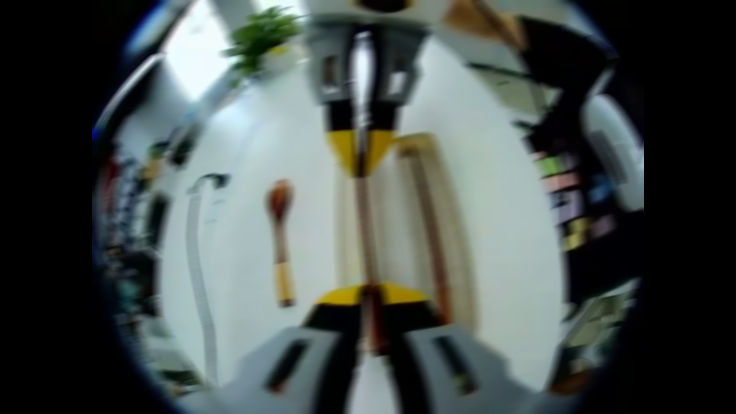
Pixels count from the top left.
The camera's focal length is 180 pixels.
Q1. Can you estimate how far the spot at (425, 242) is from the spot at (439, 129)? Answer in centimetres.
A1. 16.7 cm

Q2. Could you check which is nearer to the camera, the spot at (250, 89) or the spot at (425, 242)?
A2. the spot at (425, 242)

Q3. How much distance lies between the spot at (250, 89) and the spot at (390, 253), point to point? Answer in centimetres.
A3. 94.4 cm

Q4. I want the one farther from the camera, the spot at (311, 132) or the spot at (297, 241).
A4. the spot at (311, 132)

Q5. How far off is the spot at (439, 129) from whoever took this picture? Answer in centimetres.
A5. 23.7 cm

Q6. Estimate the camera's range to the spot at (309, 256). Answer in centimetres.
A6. 19.5 cm

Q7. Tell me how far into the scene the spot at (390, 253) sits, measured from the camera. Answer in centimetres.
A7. 18.0 cm

